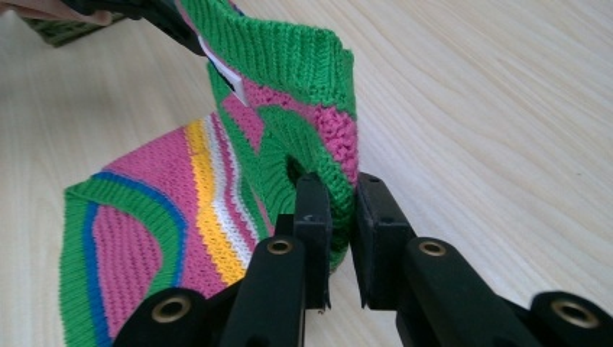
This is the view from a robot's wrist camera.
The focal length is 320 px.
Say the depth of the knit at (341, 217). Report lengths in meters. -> Approximately 0.093 m
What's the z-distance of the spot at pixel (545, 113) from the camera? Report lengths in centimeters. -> Approximately 21.8 cm
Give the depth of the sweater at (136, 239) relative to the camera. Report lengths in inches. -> Approximately 8.1 in
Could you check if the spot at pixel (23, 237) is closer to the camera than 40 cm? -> Yes
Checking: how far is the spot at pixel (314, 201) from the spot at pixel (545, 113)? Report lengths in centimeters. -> Approximately 21.9 cm
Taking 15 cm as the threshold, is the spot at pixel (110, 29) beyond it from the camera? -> Yes
